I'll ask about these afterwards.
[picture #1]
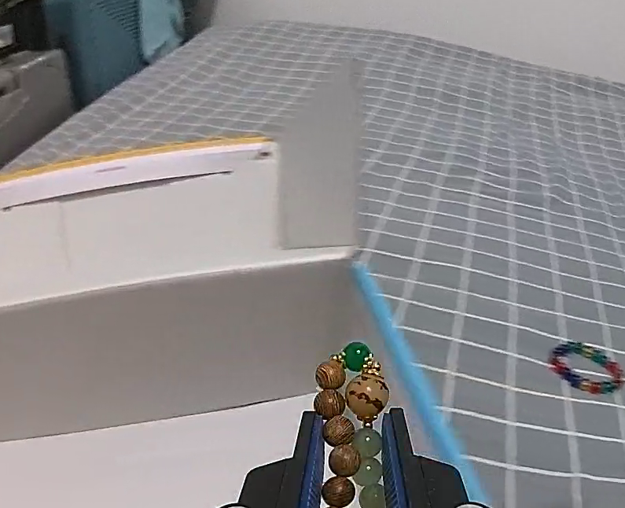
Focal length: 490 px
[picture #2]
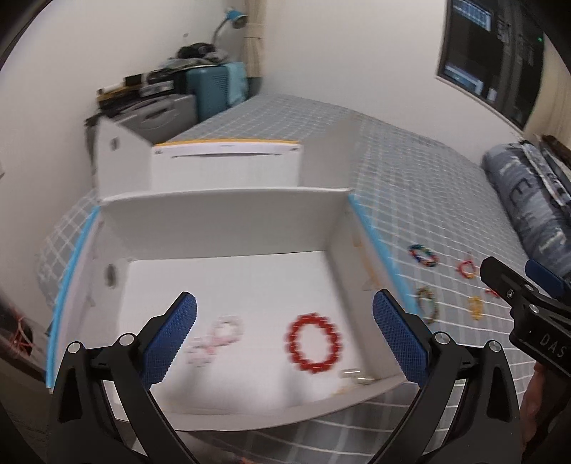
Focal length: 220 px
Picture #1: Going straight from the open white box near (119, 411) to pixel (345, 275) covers 17.4 centimeters.
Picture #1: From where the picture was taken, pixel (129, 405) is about 28.9 centimeters away.
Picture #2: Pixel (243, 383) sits 20.2 centimeters from the camera.
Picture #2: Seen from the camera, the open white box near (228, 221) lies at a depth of 27.5 centimeters.
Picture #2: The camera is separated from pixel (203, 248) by 30.1 centimeters.
